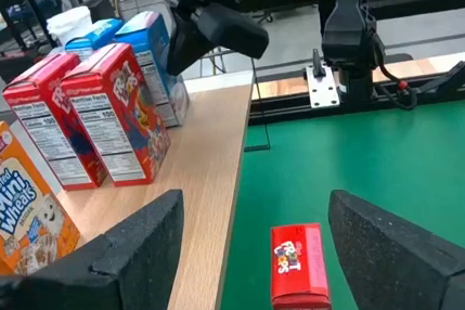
Prompt: If the camera pans left, does the blue box seen at (143, 33) leave the frame earlier or later than whatever is at the centre right now?
Response: later

Prompt: From the viewpoint of someone looking out from the camera, is the blue box seen at (143, 33) on their right or left?
Response: left

Prompt: Swinging the camera to the left, is the red box seen at (33, 94) lost from view earlier or later than the middle of the current shot?
Response: later

